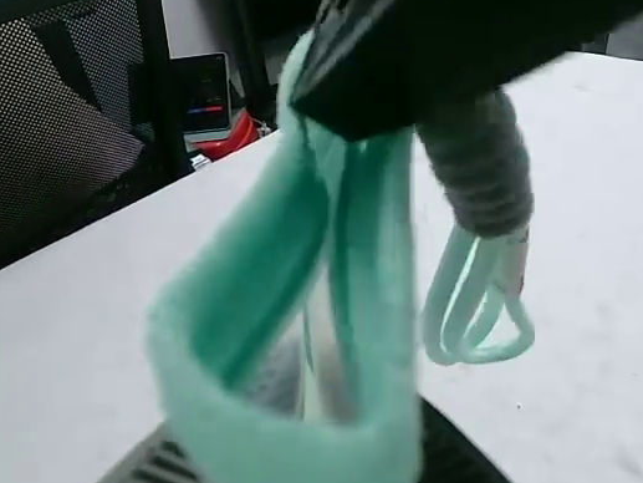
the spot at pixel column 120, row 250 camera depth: 43.9 cm
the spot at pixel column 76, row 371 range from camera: 34.4 cm
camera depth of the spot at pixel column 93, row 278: 41.7 cm
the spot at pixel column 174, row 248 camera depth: 43.0 cm
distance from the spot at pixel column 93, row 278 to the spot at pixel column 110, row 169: 32.4 cm
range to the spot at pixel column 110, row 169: 70.5 cm
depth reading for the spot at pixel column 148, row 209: 48.0 cm
